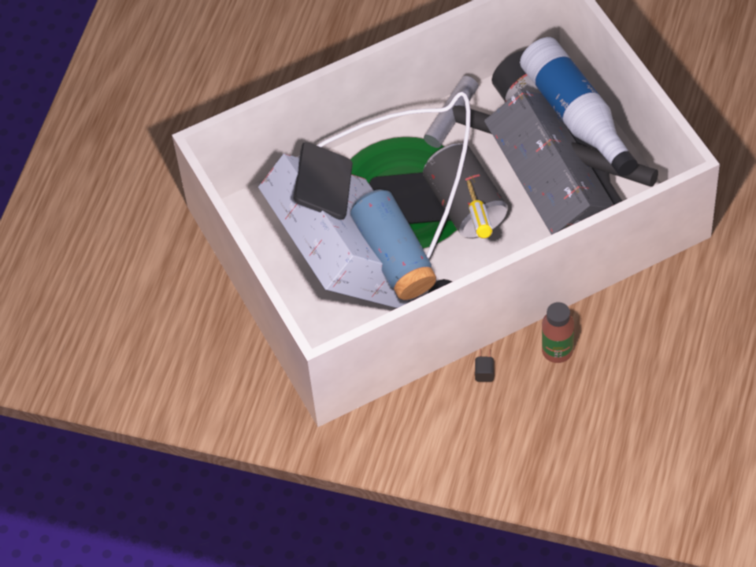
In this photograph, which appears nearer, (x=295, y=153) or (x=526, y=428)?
(x=526, y=428)

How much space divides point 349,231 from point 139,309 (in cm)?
34.4

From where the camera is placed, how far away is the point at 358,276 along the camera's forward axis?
2981 mm

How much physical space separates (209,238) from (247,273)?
173mm

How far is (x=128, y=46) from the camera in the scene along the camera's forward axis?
3410mm

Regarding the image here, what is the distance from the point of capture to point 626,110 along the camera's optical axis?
3.23 metres

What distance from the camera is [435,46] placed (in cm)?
322.2

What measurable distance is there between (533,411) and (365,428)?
22.0cm

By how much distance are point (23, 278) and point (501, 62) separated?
28.59 inches

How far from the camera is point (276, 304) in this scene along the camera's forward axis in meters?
2.95

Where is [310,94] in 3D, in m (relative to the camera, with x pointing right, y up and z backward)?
(-0.091, 0.255, -3.167)

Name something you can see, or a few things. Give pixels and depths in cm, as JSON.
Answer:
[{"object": "can", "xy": [472, 170], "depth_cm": 311.6}, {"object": "screwdriver", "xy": [479, 215], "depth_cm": 300.7}]

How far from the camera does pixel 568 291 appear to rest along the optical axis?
309.9 cm

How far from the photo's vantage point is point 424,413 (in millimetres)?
3053

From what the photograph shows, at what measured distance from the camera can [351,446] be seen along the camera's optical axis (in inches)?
119.39

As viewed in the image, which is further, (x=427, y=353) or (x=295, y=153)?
(x=295, y=153)

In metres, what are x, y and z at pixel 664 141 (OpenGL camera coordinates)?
(0.385, 0.191, -3.147)
